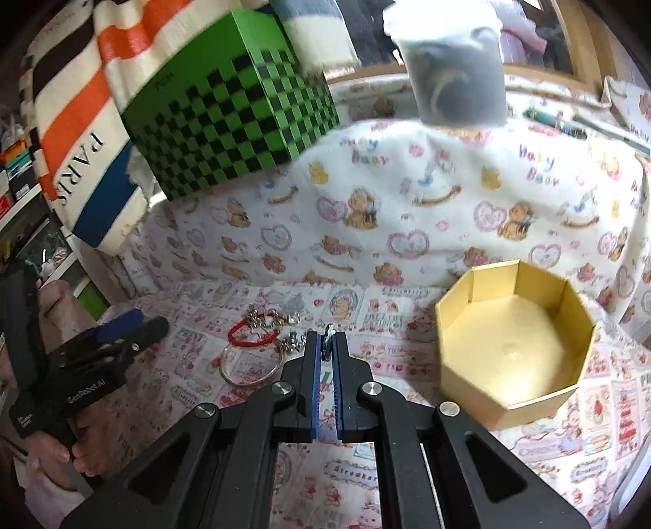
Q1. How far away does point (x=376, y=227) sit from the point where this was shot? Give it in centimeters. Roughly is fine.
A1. around 20 cm

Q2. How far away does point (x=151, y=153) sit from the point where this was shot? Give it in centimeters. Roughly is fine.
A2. around 19 cm

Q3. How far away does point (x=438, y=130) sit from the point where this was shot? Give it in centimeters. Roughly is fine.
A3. around 14 cm

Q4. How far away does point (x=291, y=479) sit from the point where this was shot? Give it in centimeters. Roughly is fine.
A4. around 13 cm

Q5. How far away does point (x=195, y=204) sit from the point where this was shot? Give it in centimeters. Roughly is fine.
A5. around 26 cm

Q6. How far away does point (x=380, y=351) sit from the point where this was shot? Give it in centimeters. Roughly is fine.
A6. around 19 cm

